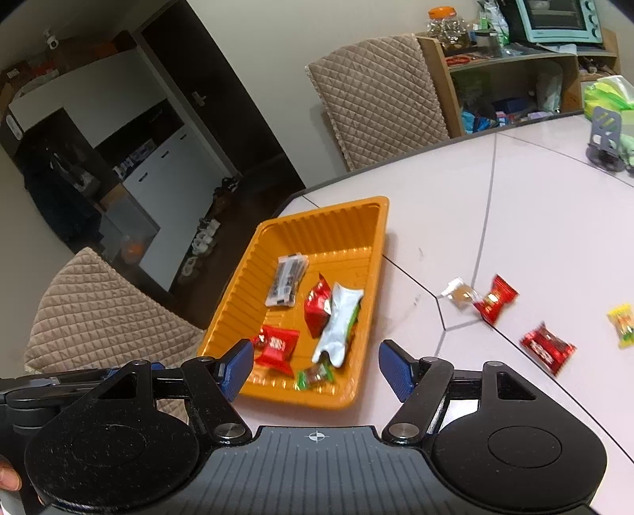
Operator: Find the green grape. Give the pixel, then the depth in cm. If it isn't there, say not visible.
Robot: not visible
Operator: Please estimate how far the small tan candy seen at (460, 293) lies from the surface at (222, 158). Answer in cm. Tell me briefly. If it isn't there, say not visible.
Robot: Approximately 317.2 cm.
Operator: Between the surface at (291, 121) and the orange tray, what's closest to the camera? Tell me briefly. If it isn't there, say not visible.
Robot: The orange tray sits closer.
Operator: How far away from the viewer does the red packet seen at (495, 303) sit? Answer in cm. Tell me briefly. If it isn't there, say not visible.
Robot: Roughly 26.6 cm.
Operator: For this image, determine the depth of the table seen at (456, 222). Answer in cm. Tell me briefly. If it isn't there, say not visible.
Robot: 38.4 cm or so.
